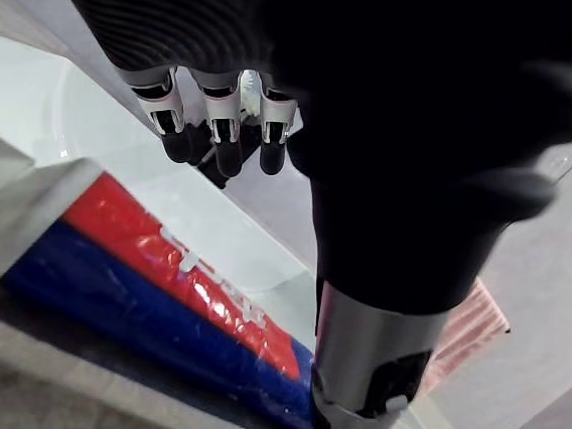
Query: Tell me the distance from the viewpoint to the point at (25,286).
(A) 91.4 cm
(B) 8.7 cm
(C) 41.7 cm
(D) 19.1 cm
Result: B
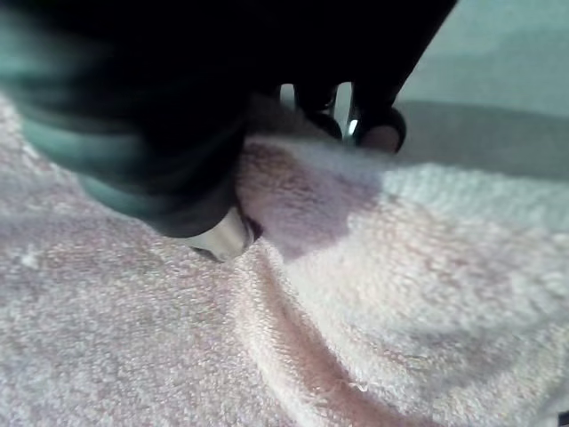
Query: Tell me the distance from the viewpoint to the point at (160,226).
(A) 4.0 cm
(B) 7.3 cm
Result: B
